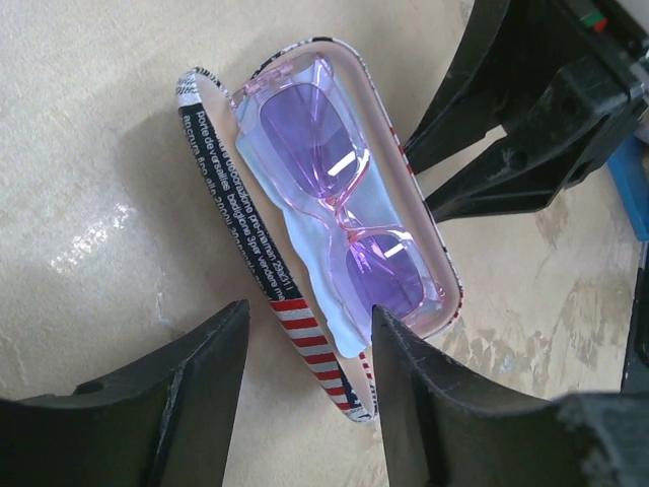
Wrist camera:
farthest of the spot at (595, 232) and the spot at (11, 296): The spot at (595, 232).
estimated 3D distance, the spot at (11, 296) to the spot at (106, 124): 2.8 inches.
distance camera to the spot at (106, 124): 6.1 inches.
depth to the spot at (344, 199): 7.2 inches.
